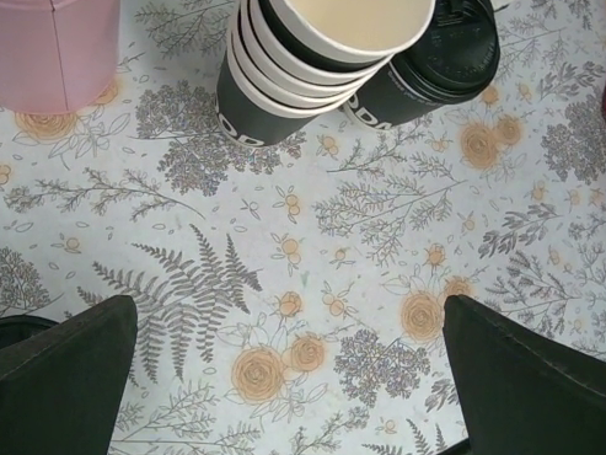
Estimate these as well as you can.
**Question:** Range to pixel 373,186?
**Answer:** 0.447 m

**Question:** What distance is pixel 129,269 from the camera at?
**Answer:** 0.367 m

**Question:** the depth at pixel 470,134?
**Answer:** 0.494 m

**Question:** Please determine how far apart pixel 252,309 and pixel 386,95 are.
**Answer:** 0.184 m

**Question:** How far away does pixel 258,330 sit from the point where this was shot?
**Answer:** 0.392 m

**Question:** Report the point-to-point distance between pixel 258,330 and pixel 470,134.
**Answer:** 0.269 m

**Question:** Can you see whether pixel 370,253 or pixel 386,95 is farther from the camera?
**Answer:** Pixel 370,253

**Question:** Camera-to-pixel 252,309 range?
**Answer:** 0.393 m

